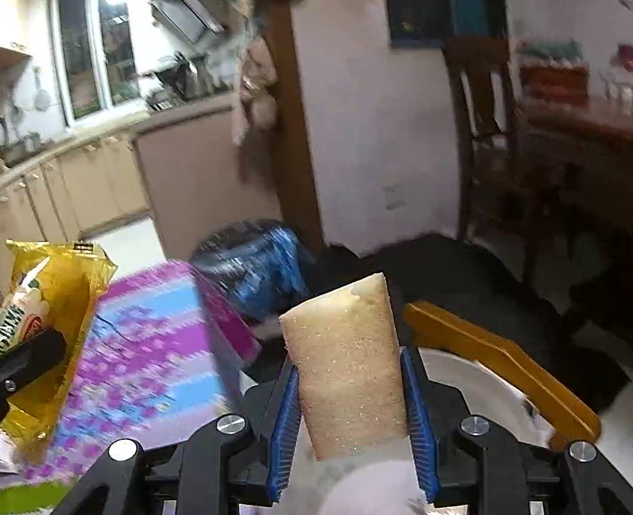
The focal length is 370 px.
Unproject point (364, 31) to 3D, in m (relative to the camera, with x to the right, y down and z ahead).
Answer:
(0.147, -0.777, 1.079)

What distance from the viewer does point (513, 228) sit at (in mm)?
1586

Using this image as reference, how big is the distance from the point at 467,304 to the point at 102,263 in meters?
0.999

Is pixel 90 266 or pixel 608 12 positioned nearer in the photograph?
pixel 90 266

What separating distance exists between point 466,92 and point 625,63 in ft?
2.430

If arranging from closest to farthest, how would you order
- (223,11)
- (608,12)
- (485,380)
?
(485,380), (608,12), (223,11)

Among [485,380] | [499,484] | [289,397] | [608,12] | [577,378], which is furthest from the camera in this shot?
[608,12]

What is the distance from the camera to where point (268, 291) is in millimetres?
1120

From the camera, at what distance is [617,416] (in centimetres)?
69.1

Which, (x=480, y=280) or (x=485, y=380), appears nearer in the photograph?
(x=485, y=380)

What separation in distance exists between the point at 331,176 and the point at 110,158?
211.4 cm

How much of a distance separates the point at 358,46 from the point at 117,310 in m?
1.077

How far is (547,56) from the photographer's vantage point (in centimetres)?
118.9

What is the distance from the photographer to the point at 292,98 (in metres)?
1.098

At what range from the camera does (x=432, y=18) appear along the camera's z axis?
120.6 cm

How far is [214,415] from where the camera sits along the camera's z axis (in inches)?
14.46

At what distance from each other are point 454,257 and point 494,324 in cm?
39.3

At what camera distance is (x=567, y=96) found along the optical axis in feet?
4.014

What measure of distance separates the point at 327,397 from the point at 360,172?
4.111 feet

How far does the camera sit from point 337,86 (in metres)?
1.127

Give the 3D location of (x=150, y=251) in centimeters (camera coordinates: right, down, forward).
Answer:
(-104.7, -3.7, 214.0)

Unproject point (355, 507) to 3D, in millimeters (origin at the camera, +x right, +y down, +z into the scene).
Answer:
(44, 336, 406)

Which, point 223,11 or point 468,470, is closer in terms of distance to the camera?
point 468,470
